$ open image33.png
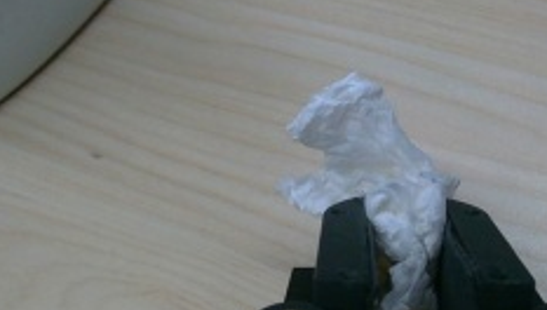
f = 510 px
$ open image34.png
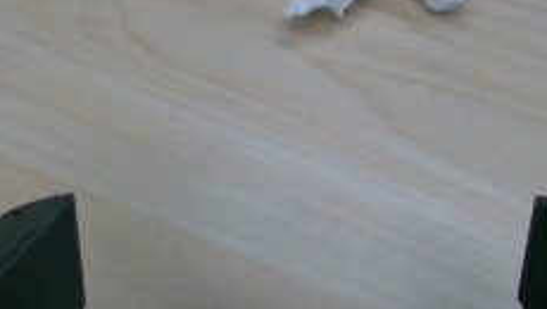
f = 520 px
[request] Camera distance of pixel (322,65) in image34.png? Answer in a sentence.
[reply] The range from the camera to pixel (322,65) in image34.png is 0.167 m.
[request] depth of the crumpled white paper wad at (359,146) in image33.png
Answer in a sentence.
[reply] The image puts the crumpled white paper wad at (359,146) in image33.png at a depth of 0.112 m.
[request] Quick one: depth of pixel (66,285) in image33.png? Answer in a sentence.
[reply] In camera coordinates, pixel (66,285) in image33.png has a depth of 0.157 m.
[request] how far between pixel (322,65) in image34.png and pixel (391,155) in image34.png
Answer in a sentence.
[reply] The Euclidean distance from pixel (322,65) in image34.png to pixel (391,155) in image34.png measures 0.038 m.
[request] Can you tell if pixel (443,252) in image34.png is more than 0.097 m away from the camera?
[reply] yes
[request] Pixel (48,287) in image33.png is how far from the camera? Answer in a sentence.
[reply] Relative to the camera, pixel (48,287) in image33.png sits at a depth of 0.158 m.
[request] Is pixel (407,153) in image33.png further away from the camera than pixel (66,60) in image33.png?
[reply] no
